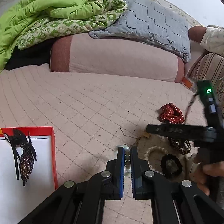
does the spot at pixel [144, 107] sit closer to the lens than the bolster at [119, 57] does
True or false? True
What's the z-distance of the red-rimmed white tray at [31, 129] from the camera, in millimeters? 181 millimeters
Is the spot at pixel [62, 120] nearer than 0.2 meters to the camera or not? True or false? False
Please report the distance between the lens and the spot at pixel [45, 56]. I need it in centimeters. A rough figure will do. 48 centimeters
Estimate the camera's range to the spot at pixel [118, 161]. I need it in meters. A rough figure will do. 0.09 meters
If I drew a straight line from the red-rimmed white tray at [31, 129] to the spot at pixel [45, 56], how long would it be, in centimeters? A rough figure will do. 46 centimeters
